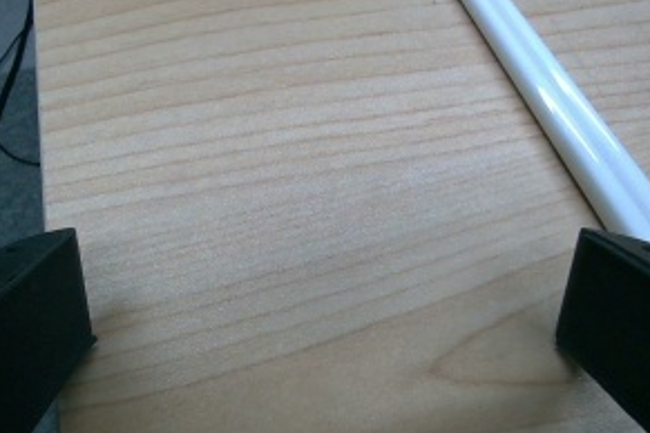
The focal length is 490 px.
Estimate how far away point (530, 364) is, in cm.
9.4
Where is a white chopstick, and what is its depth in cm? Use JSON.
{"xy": [631, 206], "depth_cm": 10.2}
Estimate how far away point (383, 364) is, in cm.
9.4
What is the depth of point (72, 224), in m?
0.11
